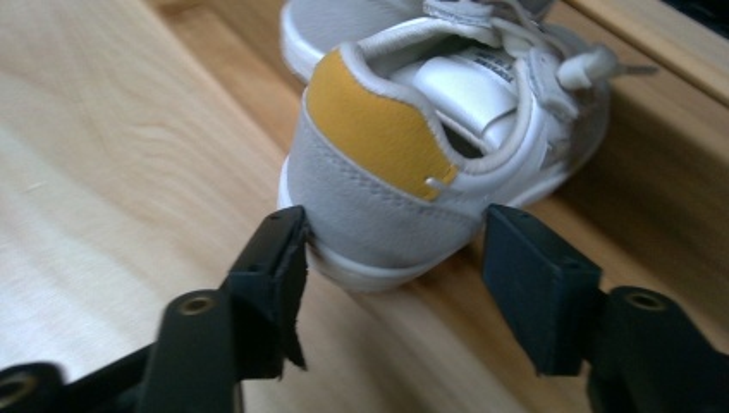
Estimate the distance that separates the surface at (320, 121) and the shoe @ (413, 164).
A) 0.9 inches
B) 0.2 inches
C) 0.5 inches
A
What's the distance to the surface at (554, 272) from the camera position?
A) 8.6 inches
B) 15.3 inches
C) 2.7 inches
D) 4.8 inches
C
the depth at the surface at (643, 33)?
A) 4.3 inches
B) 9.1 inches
B
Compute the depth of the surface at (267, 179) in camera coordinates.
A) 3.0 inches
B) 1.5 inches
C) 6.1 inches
C
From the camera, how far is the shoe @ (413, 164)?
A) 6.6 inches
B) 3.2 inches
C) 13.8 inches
B
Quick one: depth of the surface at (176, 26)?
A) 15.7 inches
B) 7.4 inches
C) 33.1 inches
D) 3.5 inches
B
